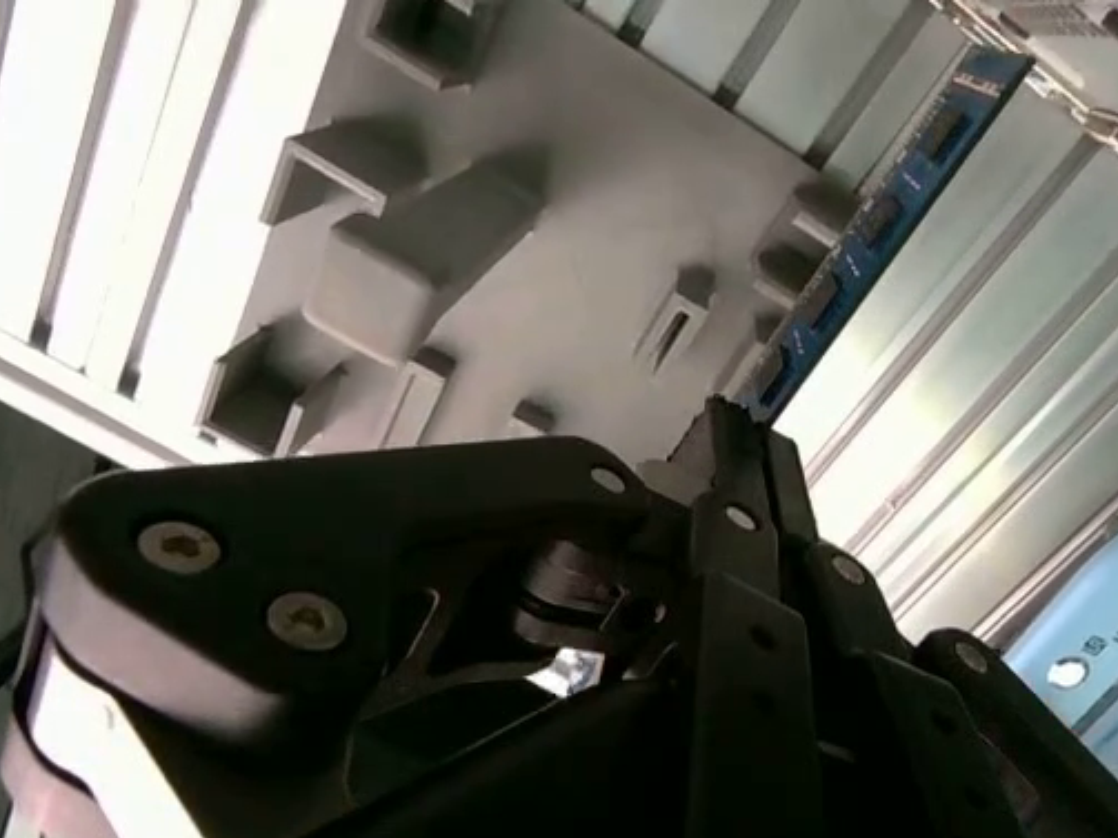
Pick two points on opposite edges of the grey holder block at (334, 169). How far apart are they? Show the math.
Actual size ≈ 5.5 cm
Opposite edges: (275, 175), (423, 162)
Apparent size = √((423 - 275)² + (175 - 162)²) = 149 px
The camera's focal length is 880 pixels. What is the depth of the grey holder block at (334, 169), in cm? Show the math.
Distance = focal length × actual size / apparent size = 880 × 5.5 / 149 = 32.5 cm
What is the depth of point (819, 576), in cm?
12.8
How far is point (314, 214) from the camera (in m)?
0.341
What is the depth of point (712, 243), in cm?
33.8
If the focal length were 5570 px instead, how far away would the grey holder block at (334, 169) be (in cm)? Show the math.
Distance = focal length × actual size / apparent size = 5570 × 5.5 / 149 = 205.6 cm
